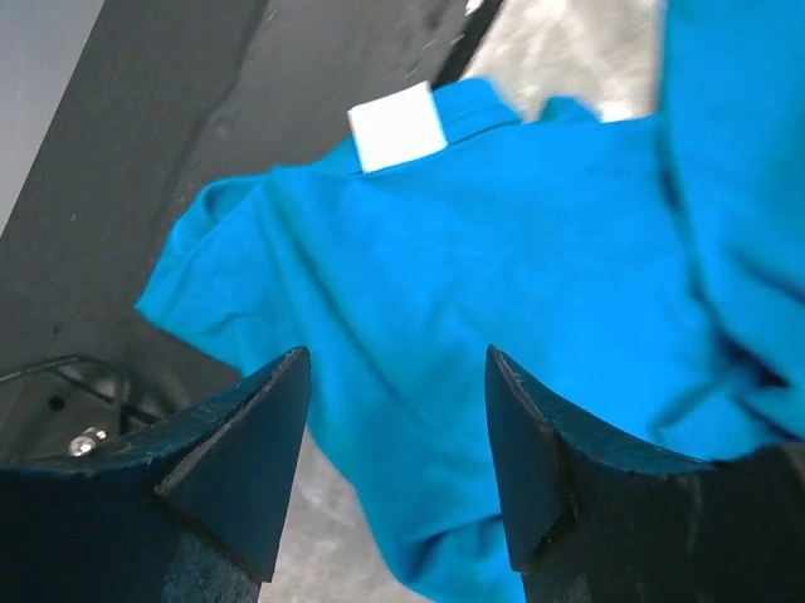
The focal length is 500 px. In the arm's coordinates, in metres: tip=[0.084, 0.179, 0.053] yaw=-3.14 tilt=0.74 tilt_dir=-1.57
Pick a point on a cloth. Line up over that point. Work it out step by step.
Cloth: pixel (624, 254)
Going straight down, the gripper lands at: (396, 350)
Offset right in the image: about 0.075 m
Offset up in the image: about 0.031 m
Image right, in the arm's axes = (cos(yaw), sin(yaw)) = (cos(-3.14), sin(-3.14)) = (-1.000, -0.002)
Image up, in the arm's axes = (-sin(yaw), cos(yaw)) = (0.002, -1.000)
Move = offset right * image right + offset up * image up = 0.075 * (-1.000, -0.002) + 0.031 * (0.002, -1.000) = (-0.075, -0.031) m
New position = tip + move = (0.084, 0.179) + (-0.075, -0.031) = (0.009, 0.148) m
Length of the move = sqrt((-0.075)^2 + (-0.031)^2) = 0.081 m
Already lined up (within 0.02 m)? 0.081 >= 0.02, so no
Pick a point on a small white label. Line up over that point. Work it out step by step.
Small white label: pixel (398, 131)
Going straight down, the gripper lands at: (396, 350)
Offset right in the image: about 0.000 m
Offset up in the image: about 0.071 m
Image right, in the arm's axes = (cos(yaw), sin(yaw)) = (cos(-3.14), sin(-3.14)) = (-1.000, -0.002)
Image up, in the arm's axes = (-sin(yaw), cos(yaw)) = (0.002, -1.000)
Move = offset right * image right + offset up * image up = 0.000 * (-1.000, -0.002) + 0.071 * (0.002, -1.000) = (0.000, -0.071) m
New position = tip + move = (0.084, 0.179) + (0.000, -0.071) = (0.084, 0.108) m
Length of the move = sqrt(0.000^2 + (-0.071)^2) = 0.071 m
Already lined up (within 0.02 m)? 0.071 >= 0.02, so no
